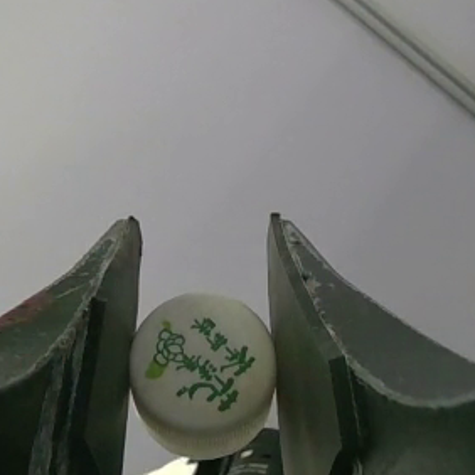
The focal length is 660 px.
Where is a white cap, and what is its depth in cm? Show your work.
Position in the image: (202, 361)
Opposite edges: (202, 295), (202, 458)
Apparent span = 458 − 295 = 163 px
Actual span ≈ 2.9 cm
Distance = focal length × actual span / apparent span = 660 × 2.9 / 163 = 11.7 cm
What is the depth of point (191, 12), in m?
0.951
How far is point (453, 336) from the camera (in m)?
0.909
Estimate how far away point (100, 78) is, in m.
0.897
